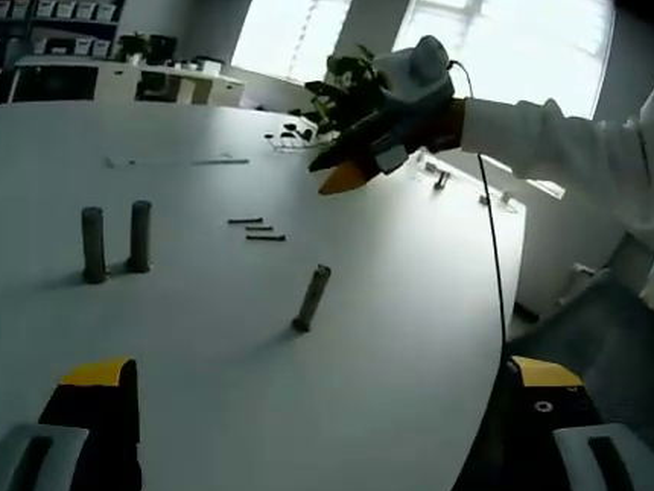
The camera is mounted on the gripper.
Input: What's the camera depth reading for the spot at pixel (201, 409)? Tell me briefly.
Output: Close to 180 mm.
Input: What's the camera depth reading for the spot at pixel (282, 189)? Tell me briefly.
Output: Close to 573 mm.
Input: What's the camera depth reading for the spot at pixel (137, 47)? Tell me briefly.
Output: Close to 2339 mm.
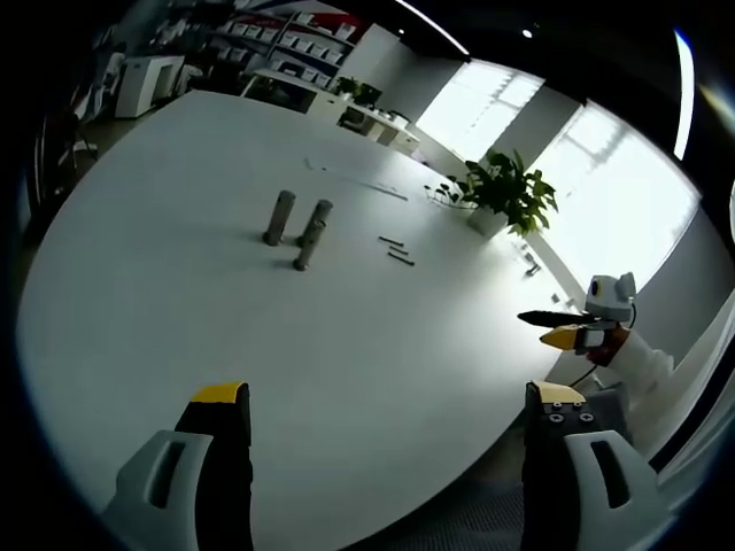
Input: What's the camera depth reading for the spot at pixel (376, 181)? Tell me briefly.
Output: Close to 617 mm.
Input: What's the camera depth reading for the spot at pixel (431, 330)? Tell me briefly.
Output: Close to 327 mm.
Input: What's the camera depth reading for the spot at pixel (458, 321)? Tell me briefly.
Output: Close to 380 mm.
